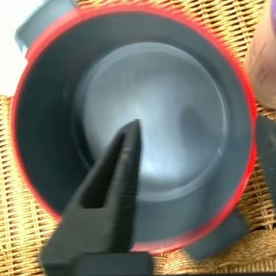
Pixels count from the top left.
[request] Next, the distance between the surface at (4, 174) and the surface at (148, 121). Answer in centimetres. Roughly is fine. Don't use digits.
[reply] Eighteen centimetres
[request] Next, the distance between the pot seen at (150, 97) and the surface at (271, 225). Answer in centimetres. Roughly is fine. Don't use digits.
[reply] Fourteen centimetres
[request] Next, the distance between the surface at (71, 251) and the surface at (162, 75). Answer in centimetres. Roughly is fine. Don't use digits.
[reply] Twelve centimetres
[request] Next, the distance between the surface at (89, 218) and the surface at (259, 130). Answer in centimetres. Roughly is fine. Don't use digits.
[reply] Eight centimetres
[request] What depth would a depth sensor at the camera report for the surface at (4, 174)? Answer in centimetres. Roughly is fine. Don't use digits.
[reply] Twenty-seven centimetres
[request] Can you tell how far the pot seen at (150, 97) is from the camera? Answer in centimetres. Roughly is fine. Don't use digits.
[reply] Seventeen centimetres
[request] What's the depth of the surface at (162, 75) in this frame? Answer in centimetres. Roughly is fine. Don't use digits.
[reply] Sixteen centimetres
